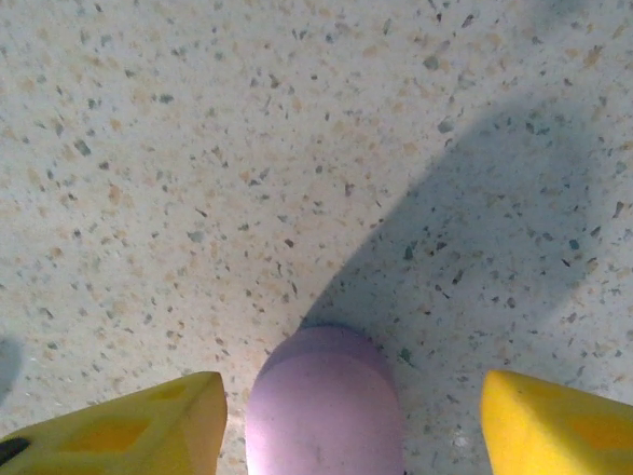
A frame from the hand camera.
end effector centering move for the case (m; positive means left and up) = 0.007, -0.008
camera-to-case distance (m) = 0.098
